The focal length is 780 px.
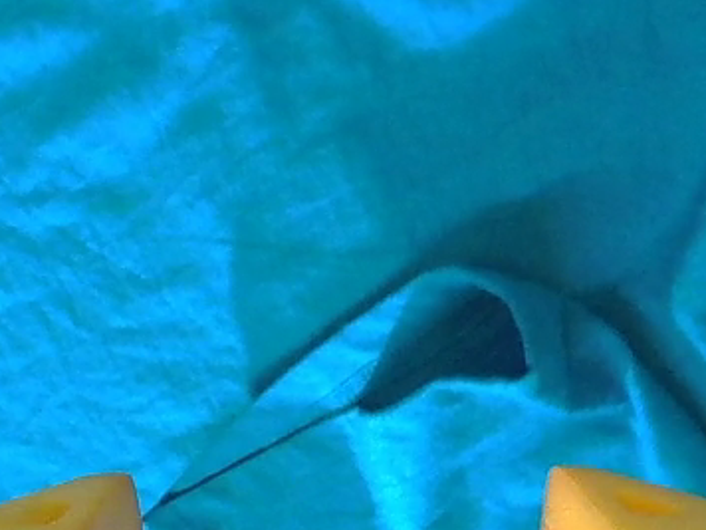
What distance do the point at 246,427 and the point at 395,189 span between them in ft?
0.29

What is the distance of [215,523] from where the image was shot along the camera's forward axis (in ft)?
0.81

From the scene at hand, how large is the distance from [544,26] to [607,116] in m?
0.03

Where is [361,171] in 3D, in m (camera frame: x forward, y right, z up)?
(0.201, 0.002, 0.024)

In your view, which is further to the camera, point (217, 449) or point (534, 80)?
point (217, 449)

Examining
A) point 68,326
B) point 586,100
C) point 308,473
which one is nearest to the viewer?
point 586,100

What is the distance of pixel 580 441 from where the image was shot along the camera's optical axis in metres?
0.19

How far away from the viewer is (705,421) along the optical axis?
0.605 ft

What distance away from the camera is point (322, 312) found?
0.22 m

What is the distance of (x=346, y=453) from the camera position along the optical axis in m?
0.23

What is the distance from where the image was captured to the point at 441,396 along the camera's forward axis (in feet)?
0.64

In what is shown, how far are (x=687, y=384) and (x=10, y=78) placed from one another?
0.21 m

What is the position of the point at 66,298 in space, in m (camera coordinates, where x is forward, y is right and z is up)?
(0.258, -0.096, -0.011)

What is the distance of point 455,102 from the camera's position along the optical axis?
18.6 centimetres

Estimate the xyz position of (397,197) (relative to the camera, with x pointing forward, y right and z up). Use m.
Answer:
(0.199, 0.011, 0.018)

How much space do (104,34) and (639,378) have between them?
17.2cm

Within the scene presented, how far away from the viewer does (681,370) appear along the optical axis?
0.18 meters

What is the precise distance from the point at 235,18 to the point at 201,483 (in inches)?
5.65

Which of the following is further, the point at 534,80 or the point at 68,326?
the point at 68,326

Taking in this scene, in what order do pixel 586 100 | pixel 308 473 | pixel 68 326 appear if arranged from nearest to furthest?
pixel 586 100, pixel 308 473, pixel 68 326

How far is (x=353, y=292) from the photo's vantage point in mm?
212

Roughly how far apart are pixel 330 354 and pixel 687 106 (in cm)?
11.1

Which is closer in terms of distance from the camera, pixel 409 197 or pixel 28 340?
pixel 409 197
